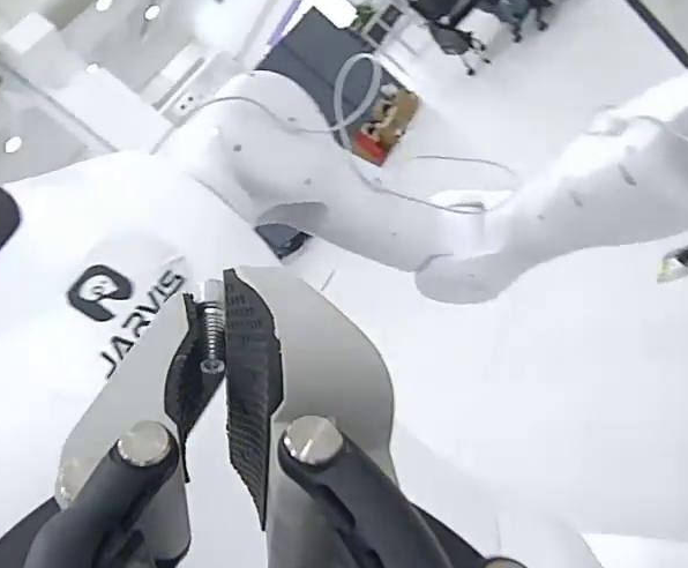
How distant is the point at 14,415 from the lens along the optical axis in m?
0.26

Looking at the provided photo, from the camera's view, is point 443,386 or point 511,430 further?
point 443,386

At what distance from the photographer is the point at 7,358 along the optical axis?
10.47 inches

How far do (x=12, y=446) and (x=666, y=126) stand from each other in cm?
45.9

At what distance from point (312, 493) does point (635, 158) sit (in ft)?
1.40

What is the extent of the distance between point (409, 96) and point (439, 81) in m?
0.69

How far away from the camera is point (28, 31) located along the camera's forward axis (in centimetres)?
433.9

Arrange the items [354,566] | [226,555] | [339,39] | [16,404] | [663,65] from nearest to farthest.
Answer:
[354,566], [16,404], [226,555], [663,65], [339,39]

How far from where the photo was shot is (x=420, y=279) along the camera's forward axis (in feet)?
2.01

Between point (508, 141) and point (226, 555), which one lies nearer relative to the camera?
point (226, 555)

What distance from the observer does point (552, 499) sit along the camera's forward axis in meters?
1.40

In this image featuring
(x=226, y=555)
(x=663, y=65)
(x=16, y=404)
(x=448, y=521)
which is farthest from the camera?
(x=663, y=65)

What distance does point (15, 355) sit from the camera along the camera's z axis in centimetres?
26.7

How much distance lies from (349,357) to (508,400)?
5.898 feet

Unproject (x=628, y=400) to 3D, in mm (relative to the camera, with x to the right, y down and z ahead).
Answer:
(670, 283, 1408)

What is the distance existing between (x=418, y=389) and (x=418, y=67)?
3.76 meters

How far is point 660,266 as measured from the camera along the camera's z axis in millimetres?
1622

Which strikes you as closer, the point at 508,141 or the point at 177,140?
the point at 177,140

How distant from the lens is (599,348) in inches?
63.77

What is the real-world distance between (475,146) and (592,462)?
2.50 meters

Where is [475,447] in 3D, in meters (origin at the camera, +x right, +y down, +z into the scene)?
(0.389, 0.518, 1.781)

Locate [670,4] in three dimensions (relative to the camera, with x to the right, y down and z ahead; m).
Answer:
(0.414, -0.359, 0.763)

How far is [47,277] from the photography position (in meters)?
0.29
